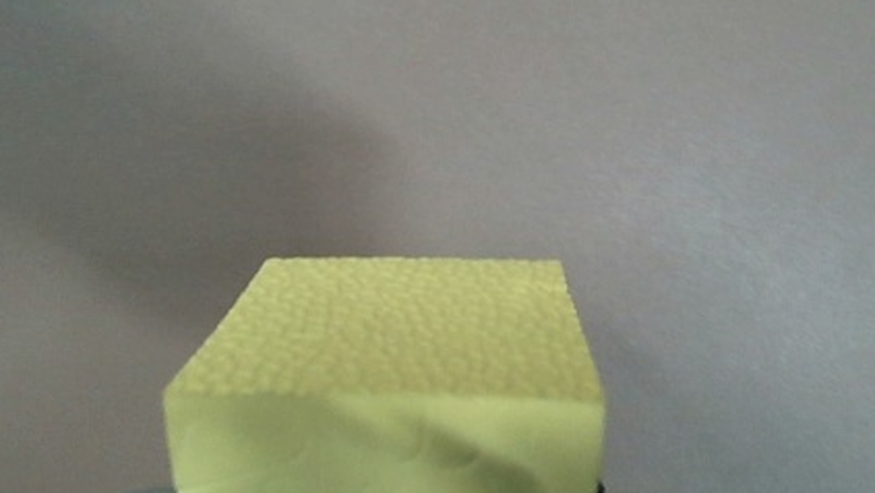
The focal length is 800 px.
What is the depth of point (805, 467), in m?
0.277
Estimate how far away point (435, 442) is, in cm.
11.0
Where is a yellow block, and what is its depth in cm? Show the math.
Location: (387, 423)
Edge pixels: (172, 460), (600, 460)
Apparent size = 600 - 172 = 428 px
True size ≈ 6.0 cm
Distance = focal length × true size / apparent size = 800 × 6.0 / 428 = 11.2 cm
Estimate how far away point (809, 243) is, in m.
0.264
